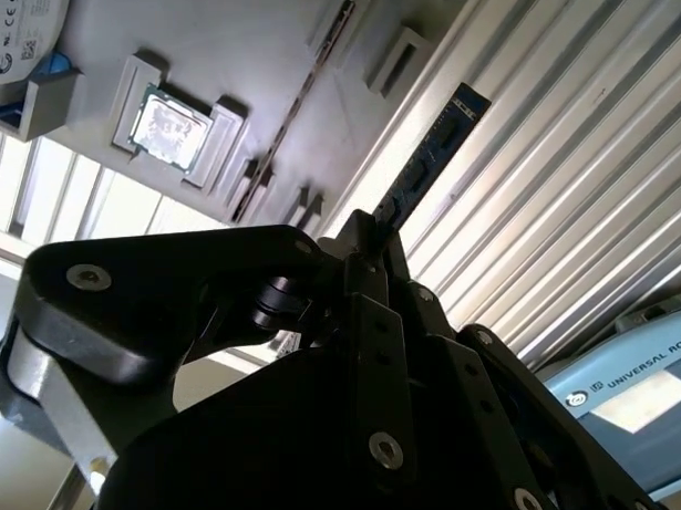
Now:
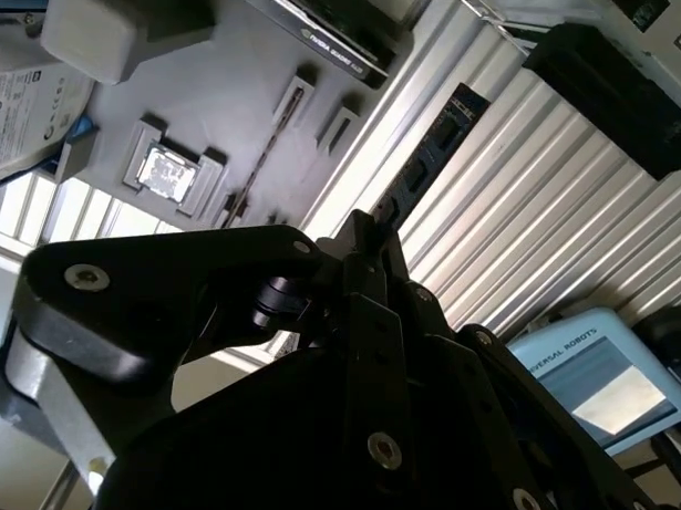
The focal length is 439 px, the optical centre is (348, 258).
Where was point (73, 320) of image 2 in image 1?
on the gripper
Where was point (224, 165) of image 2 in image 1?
[244, 118]
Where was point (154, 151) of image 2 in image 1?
[152, 98]
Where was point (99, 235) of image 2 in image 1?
[86, 217]
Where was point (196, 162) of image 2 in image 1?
[208, 114]
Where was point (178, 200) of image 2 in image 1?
[185, 167]
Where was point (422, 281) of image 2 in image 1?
[487, 270]
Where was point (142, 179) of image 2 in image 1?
[137, 138]
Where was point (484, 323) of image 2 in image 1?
[559, 321]
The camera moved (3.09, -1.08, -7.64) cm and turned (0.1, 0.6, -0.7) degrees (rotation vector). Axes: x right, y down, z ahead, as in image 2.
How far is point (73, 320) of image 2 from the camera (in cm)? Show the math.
Same point in image 1: it moves with the camera, so can't triangulate
Estimated depth ≈ 6.5 cm
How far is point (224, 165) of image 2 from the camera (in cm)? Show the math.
Same point in image 1: (244, 118)
Lens distortion: small
Corrected for the turn = (244, 118) rotated by (-0.1, -0.6, 0.7) degrees = (241, 117)
Parallax in y = 117 - 165 = -48 px
Pixels from centre = 117 - 258 = -141 px
Depth = (focal length × move down - pixels from centre × move ahead) / parallax = (439 × (-1.08) - (-141) × (-7.64)) / (-48) = (-474.12 - 1077.24) / (-48) = -1551.36 / (-48) = 32.3 cm
